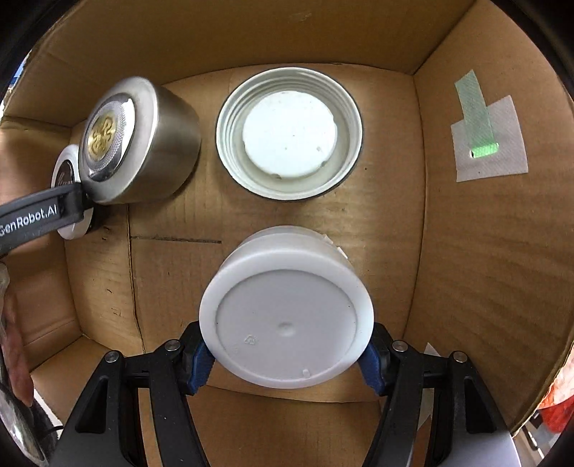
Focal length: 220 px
[request] Along the viewing direction, how far away is the tin at (144, 144) (mm)?
[reply] Roughly 72 mm.
[request] How far back from the lens is the jar at (287, 323) (mm)?
[reply] Maybe 79 mm.
[request] Determine whether the spot at (378, 416) is positioned at a distance of less than 200 mm from the camera. Answer yes or no.
[reply] yes
[request] Less than 200 mm between the lens and the spot at (374, 108)? Answer yes or no.
[reply] yes
[request] At what distance from the camera does the spot at (410, 329) appear (mm)?
[reply] Around 116 mm.
